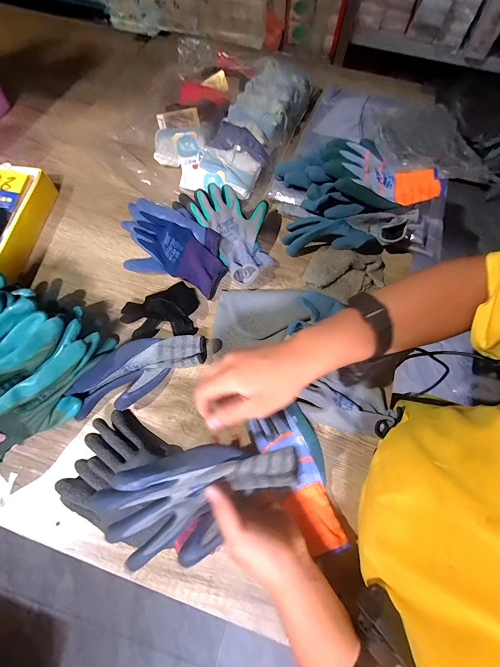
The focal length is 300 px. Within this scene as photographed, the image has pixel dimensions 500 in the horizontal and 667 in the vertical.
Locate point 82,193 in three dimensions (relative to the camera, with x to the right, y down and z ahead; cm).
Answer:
(-35.0, -29.2, 61.7)

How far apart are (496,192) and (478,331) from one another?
2251mm

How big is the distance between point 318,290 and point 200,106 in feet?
1.554

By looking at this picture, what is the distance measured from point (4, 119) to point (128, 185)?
37.5cm

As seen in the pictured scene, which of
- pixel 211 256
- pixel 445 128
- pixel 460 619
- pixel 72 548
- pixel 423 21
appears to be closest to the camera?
pixel 460 619

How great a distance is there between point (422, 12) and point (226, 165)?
1.423 meters

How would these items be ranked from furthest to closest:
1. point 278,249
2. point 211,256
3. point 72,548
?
point 278,249
point 211,256
point 72,548

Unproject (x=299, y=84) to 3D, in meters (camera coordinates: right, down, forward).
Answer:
(0.115, -0.583, 0.693)

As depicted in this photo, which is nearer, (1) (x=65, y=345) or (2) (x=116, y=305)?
(1) (x=65, y=345)

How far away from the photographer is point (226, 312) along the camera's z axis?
514 mm

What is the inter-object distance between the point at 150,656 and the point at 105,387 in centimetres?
127.8

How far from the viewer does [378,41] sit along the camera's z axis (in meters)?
1.460

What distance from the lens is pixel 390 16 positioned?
138.0 centimetres

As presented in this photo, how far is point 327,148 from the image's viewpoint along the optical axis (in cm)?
48.6

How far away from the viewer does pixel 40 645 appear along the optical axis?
1090mm

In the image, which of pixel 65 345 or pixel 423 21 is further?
pixel 423 21

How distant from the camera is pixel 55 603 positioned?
112.4 centimetres

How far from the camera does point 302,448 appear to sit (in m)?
0.413

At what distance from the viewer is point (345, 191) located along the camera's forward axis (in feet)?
1.626

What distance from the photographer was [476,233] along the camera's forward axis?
79.05 inches

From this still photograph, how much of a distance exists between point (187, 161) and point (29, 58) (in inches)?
23.23

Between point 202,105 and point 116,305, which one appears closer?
point 116,305

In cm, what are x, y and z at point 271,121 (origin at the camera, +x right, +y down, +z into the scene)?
(4.5, -45.6, 63.7)
